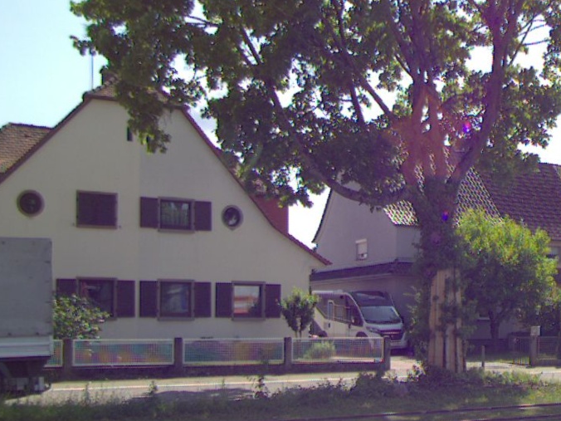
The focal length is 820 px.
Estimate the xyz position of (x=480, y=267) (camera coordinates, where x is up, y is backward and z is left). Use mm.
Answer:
(-2219, -33029, -8280)

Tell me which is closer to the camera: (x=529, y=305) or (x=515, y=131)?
(x=515, y=131)

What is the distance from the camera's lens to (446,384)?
15.5 metres

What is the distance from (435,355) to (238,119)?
6.45 metres

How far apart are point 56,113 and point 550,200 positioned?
26.6 meters

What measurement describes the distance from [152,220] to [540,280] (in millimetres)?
15878

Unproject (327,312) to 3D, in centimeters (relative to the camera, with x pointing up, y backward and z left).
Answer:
(-441, -3690, -214)

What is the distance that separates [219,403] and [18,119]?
21.4 metres

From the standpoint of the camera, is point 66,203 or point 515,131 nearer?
point 515,131

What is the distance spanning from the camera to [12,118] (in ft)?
105

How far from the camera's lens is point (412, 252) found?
18157 mm

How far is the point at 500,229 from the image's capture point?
113 ft

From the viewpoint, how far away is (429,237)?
58.1 ft

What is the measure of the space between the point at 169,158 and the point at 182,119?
1.43m

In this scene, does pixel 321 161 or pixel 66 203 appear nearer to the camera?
pixel 321 161

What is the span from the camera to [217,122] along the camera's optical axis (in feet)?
58.4

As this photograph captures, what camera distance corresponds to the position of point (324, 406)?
43.6 feet

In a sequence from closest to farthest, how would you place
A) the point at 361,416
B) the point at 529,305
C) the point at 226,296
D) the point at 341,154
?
the point at 361,416 < the point at 341,154 < the point at 226,296 < the point at 529,305

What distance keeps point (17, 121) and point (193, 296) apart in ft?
29.6

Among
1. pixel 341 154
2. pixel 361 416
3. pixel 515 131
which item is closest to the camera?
pixel 361 416

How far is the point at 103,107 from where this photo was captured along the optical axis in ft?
95.6

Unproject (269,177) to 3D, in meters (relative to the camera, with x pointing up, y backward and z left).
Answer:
(0.87, -23.57, 0.24)

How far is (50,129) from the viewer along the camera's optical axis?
93.3 ft
